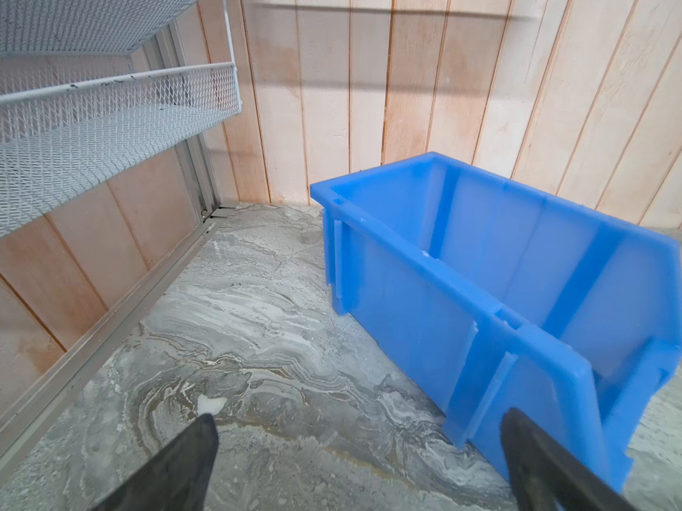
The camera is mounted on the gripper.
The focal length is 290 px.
Please report the distance between the lens and point (588, 478).

0.060 metres

Please report the distance between the lens and point (481, 136).

0.408 metres

Please report the distance between the lens and point (122, 39).

0.305 metres

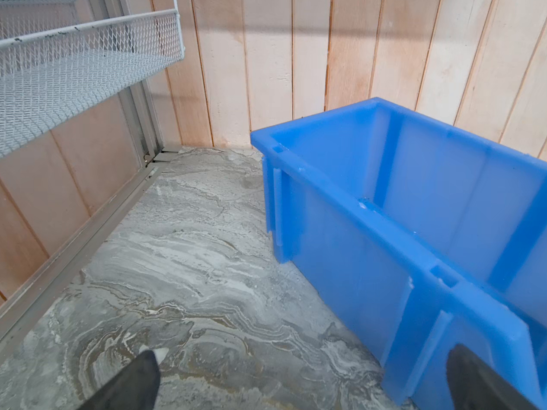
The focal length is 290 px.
Please report the distance between the lens and point (488, 164).

0.215 metres

Please report the distance between the lens and point (528, 252).

0.209 metres

Please report the distance between the lens and point (288, 271).

0.274 metres

